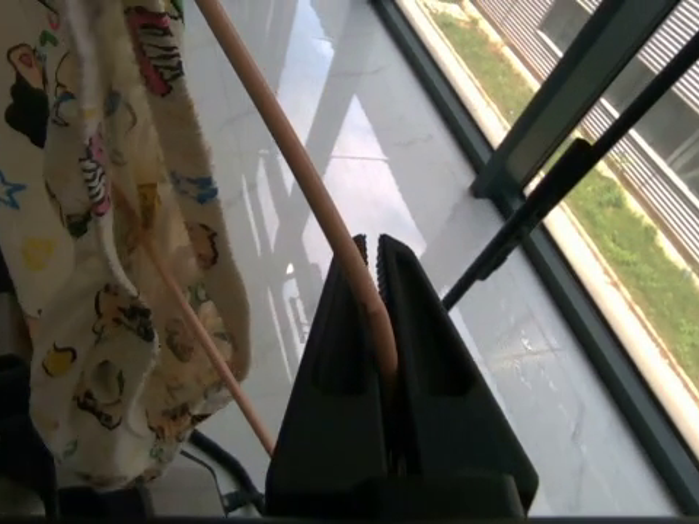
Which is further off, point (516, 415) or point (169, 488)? point (516, 415)
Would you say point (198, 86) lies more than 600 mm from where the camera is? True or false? true
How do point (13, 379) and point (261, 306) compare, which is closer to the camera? point (13, 379)
